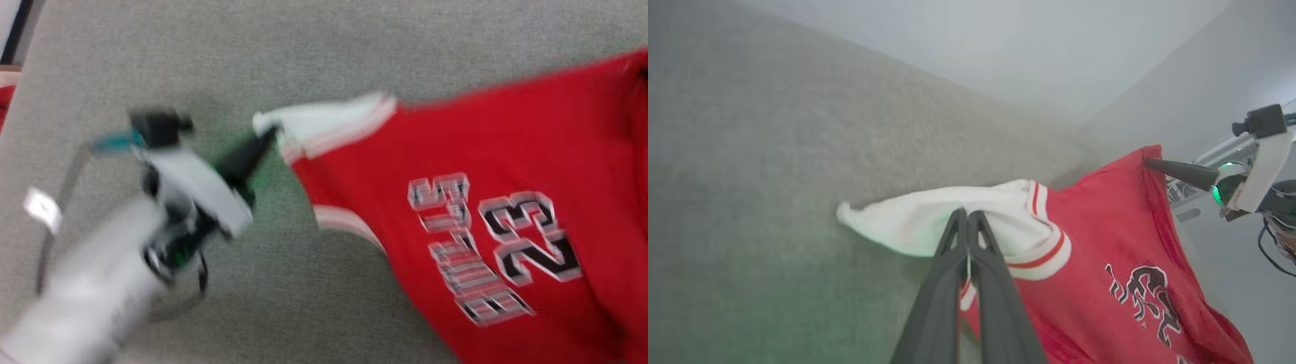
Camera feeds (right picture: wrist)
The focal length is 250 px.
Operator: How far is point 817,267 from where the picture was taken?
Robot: approximately 12.1 cm
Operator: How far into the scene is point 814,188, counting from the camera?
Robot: approximately 14.1 cm
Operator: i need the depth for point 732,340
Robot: approximately 9.4 cm
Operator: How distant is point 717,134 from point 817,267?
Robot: approximately 9.5 cm
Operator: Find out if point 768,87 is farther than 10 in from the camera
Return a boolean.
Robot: false
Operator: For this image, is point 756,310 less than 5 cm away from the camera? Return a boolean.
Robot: false
